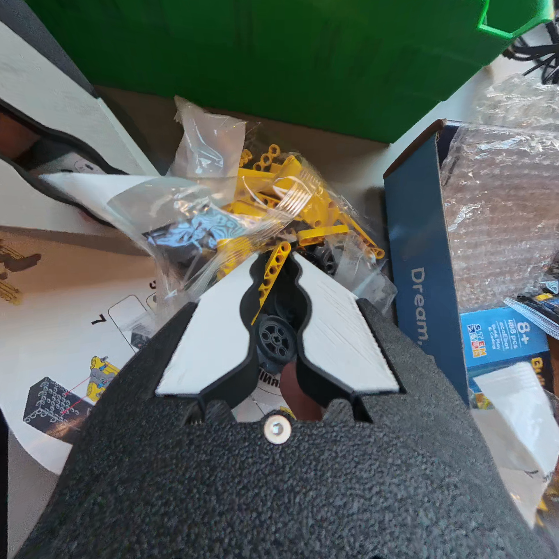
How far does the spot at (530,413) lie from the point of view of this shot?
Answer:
10.0 centimetres.
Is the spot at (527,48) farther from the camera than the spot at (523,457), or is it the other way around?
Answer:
The spot at (527,48).
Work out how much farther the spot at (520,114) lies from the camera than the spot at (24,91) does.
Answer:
4.4 centimetres.
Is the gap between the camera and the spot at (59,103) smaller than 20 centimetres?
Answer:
Yes.
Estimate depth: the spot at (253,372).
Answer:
7.2 centimetres.
